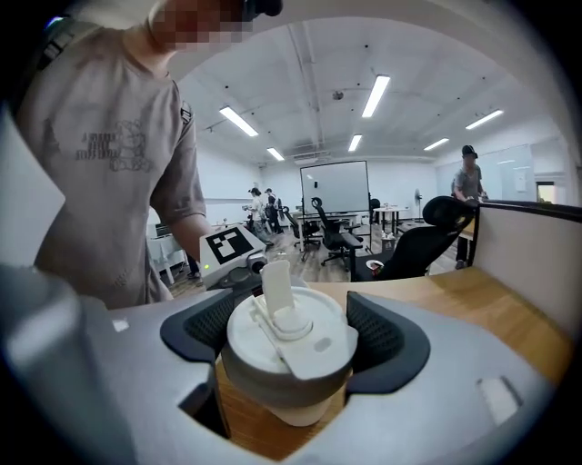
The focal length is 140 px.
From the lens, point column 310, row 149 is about 5.12 m away.
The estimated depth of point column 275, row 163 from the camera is 5.86 m.
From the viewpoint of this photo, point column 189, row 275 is 2.16 m away.
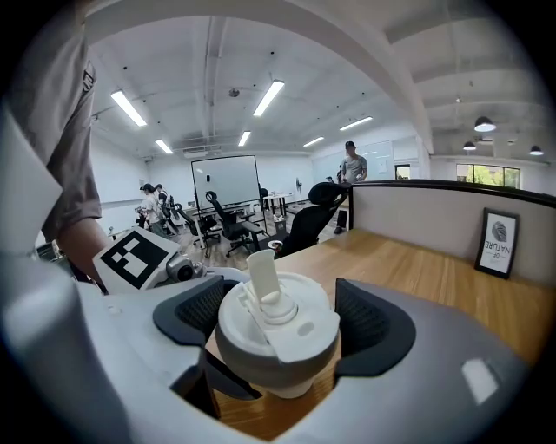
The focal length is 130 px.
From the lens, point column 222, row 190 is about 2.35 m away.
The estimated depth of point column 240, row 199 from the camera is 2.51 m.
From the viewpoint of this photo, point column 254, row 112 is 2.50 m away.
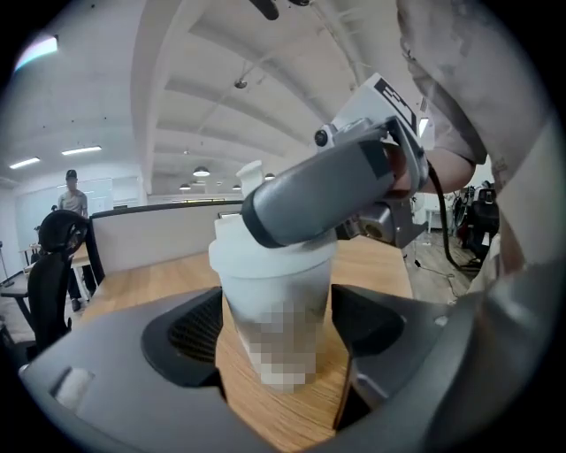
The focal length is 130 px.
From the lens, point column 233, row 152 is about 5.40 m away.
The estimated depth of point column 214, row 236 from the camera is 0.70 m.
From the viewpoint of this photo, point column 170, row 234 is 0.52 m away.
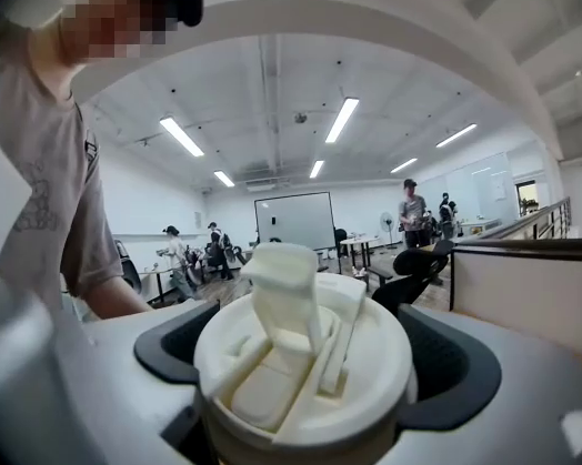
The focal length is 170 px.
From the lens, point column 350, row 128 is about 3.67 m away.
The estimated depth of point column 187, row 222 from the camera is 4.91 m.
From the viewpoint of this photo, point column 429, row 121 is 3.17 m away.
